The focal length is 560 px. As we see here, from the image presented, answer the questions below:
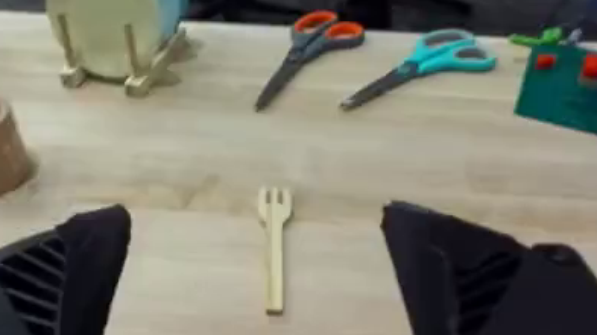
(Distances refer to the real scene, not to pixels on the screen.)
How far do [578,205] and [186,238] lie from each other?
292mm

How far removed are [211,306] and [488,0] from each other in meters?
2.689

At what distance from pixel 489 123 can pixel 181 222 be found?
0.954 feet

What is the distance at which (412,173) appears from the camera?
451 millimetres

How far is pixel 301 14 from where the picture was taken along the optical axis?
2.494m

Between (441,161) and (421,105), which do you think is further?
(421,105)

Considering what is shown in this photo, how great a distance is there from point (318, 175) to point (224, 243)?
4.04 inches

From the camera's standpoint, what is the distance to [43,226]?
1.253ft

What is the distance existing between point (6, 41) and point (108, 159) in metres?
0.256

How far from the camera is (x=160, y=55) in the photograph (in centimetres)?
53.6

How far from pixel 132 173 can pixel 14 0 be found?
8.724 ft

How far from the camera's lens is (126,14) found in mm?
490

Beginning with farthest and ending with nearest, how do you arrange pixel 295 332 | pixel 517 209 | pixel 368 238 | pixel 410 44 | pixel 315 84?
pixel 410 44
pixel 315 84
pixel 517 209
pixel 368 238
pixel 295 332

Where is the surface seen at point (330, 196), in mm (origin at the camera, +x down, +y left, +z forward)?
(22, -24, 424)

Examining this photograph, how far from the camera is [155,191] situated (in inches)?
16.43

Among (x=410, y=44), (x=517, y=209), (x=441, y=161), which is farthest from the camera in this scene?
(x=410, y=44)

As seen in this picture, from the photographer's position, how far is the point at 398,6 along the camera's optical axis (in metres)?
2.609

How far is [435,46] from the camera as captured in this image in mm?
611

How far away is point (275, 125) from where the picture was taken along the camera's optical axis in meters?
0.493

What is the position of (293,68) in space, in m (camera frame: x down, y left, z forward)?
(-0.099, 0.005, 0.559)

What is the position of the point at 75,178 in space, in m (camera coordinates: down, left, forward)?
(0.008, 0.176, 0.424)

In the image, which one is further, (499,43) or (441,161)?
(499,43)

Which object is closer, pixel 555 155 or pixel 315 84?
pixel 555 155
